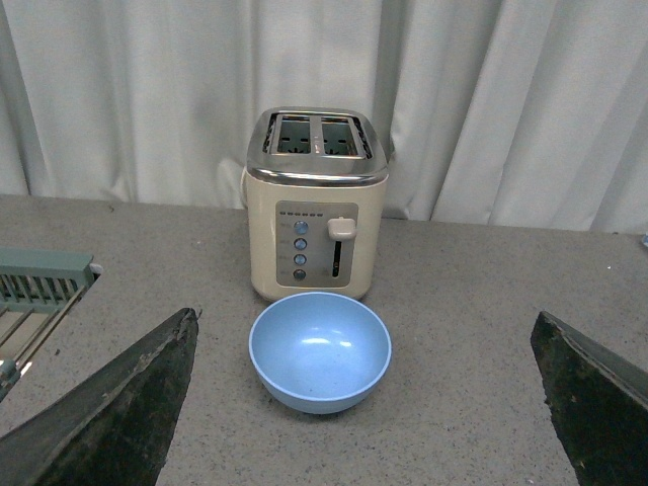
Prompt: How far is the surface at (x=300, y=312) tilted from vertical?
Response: about 16°

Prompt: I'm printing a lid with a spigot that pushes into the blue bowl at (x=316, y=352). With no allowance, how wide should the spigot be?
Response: about 130 mm

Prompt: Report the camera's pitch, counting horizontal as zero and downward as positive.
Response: about 32°

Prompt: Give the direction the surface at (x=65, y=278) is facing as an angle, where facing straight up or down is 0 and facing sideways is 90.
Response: about 86°

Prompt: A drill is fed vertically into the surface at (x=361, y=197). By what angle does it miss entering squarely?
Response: about 84°

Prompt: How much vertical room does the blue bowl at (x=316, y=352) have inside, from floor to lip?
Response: about 57 mm

